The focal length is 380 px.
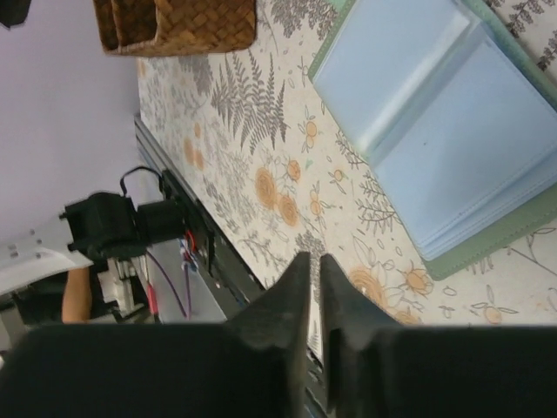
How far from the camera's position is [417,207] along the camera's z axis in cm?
19.4

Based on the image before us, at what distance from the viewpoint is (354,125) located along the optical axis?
8.76 inches

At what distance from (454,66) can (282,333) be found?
0.486 feet

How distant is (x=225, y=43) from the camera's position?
317 mm

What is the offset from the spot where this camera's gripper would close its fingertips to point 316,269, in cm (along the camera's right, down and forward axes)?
(1.7, 3.0, 15.9)

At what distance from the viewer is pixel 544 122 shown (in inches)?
5.20

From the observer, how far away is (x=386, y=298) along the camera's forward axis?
0.246 metres

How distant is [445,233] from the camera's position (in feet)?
0.602

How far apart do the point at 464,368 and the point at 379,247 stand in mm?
220

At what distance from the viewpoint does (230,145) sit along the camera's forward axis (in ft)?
1.351

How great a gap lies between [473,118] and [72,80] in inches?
28.37

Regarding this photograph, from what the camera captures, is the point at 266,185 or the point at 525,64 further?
the point at 266,185

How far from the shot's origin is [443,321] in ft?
0.682

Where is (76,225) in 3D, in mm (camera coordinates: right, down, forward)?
(-255, 22, 503)

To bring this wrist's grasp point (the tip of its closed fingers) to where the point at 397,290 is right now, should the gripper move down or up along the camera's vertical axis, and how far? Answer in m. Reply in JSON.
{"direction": "down", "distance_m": 0.033}

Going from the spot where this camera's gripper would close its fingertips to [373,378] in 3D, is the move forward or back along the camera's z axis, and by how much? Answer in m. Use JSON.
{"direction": "back", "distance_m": 0.118}

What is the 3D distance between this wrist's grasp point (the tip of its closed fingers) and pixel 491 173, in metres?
0.086

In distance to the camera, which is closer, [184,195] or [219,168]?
[219,168]

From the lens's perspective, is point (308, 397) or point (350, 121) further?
point (308, 397)

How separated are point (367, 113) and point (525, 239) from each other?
0.106m

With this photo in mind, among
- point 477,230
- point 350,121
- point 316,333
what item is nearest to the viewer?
point 316,333

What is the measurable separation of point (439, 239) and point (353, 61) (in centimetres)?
11.0

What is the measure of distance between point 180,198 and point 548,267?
0.508 m

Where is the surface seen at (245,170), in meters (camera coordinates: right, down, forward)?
(-0.032, -0.039, 0.390)

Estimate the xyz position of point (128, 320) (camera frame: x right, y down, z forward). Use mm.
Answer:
(-619, 462, 1625)

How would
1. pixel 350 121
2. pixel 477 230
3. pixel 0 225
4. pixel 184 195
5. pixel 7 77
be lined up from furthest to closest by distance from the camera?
pixel 0 225, pixel 7 77, pixel 184 195, pixel 350 121, pixel 477 230

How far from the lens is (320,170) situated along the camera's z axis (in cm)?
28.2
